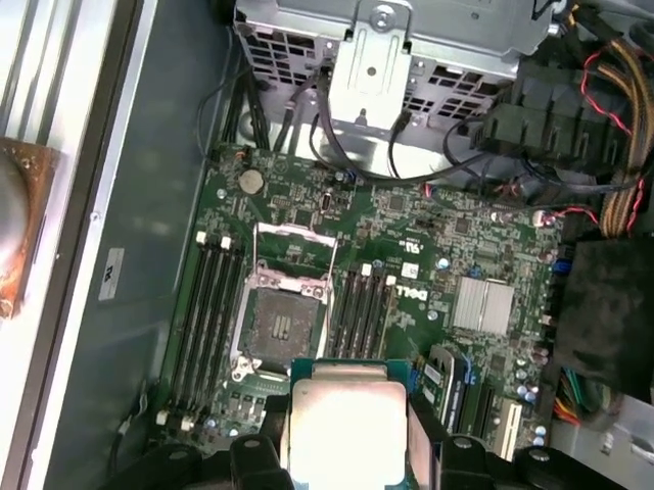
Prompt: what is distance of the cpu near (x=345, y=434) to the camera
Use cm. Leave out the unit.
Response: 14.7

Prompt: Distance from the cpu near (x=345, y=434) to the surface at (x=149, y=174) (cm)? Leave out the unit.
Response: 19.3

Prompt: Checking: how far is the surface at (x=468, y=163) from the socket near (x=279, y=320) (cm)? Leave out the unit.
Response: 19.8

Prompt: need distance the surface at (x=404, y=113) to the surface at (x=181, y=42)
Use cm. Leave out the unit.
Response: 18.7

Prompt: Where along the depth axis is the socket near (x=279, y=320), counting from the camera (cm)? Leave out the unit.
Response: 33.5

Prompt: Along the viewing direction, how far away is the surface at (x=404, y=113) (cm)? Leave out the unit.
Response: 35.1

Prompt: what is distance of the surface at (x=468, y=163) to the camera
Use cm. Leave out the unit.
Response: 32.3

